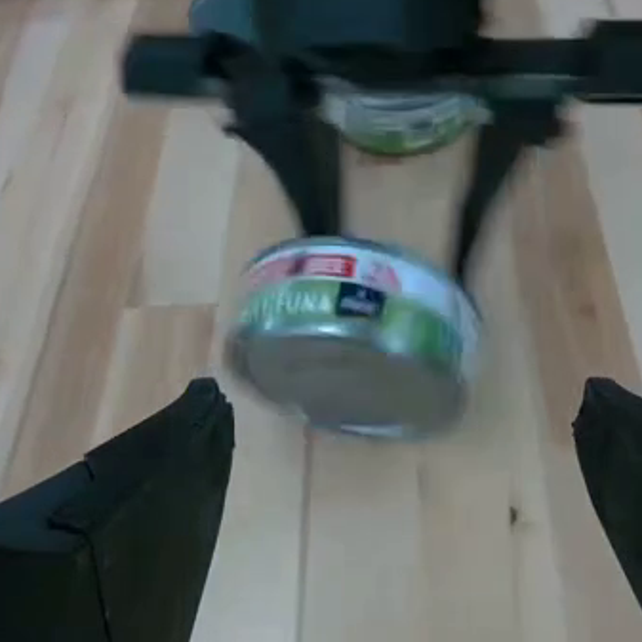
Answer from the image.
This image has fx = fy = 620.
What's the approach distance from the fingertips to the tuna can at column 355, row 334 (inches)?
Answer:
2.8 inches.
Could you work out how far sideways the hand has to go to line up with the tuna can at column 355, row 334 (inches)?
Answer:
Left: 0.3 inches.
